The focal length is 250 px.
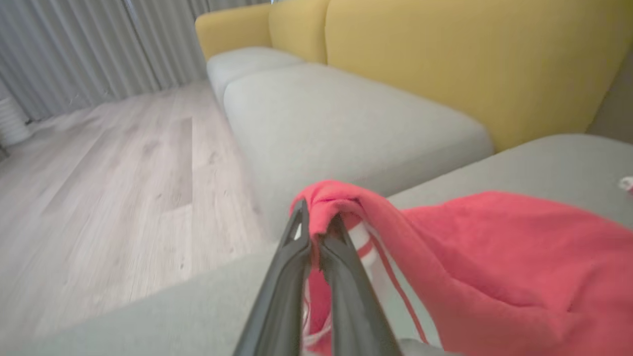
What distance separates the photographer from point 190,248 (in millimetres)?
835

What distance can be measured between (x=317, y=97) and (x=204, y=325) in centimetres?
71.4

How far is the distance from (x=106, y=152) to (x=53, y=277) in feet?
3.487

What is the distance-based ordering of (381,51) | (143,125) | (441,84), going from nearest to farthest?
1. (441,84)
2. (381,51)
3. (143,125)

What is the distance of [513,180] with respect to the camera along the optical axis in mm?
373

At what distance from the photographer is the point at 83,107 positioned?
2.734 m

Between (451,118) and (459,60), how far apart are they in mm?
177

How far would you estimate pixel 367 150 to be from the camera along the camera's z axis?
0.539m

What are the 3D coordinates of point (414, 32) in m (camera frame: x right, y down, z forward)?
(0.311, -0.461, 0.791)

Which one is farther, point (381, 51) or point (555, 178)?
point (381, 51)

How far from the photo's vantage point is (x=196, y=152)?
4.709ft

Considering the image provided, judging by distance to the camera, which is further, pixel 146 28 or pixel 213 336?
pixel 146 28

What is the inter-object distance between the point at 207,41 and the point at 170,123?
2.898 ft

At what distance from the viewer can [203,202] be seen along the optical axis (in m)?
1.042

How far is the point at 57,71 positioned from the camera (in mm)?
2495

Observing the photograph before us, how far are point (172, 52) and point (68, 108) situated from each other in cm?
132.7

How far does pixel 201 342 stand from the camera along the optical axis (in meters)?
0.229

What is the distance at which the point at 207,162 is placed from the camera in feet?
4.313

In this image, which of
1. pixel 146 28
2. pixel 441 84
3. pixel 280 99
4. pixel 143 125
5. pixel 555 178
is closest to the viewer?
pixel 555 178

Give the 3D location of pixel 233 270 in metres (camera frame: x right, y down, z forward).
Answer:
(-0.107, 0.119, 0.310)

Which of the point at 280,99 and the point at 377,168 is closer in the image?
the point at 377,168

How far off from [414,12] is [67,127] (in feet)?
9.773

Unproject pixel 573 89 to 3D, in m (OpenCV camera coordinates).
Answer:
(0.576, -0.201, 0.535)
